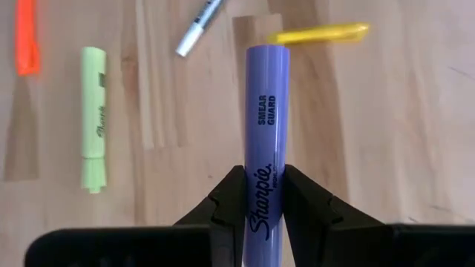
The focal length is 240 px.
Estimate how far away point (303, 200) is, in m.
0.073
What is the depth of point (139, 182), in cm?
20.9
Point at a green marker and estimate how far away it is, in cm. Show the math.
Pixel: (93, 54)
Edges: (93, 47), (93, 193)
Apparent size = 193 - 47 = 146 px
Actual size ≈ 12.2 cm
Distance = focal length * actual size / apparent size = 240 * 12.2 / 146 = 20.1 cm
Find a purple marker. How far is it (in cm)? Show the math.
Pixel: (268, 56)
Edges: (245, 155), (284, 156)
Apparent size = sqrt((284 - 245)^2 + (156 - 155)^2) = 39 px
Actual size ≈ 1.5 cm
Distance = focal length * actual size / apparent size = 240 * 1.5 / 39 = 9.2 cm
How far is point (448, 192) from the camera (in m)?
0.205
